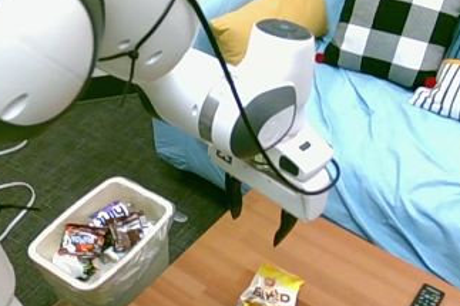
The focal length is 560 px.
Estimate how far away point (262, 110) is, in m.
0.611
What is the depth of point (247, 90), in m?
0.612
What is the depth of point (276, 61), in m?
0.630
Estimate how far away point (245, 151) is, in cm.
63.7
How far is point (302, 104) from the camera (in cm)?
70.0
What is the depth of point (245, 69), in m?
0.626
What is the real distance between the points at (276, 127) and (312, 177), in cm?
12.0
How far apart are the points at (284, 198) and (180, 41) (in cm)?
39.1
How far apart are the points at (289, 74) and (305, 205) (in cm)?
19.1
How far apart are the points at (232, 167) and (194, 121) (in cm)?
20.3
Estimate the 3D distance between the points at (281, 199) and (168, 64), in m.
0.383
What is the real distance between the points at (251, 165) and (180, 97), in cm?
19.6
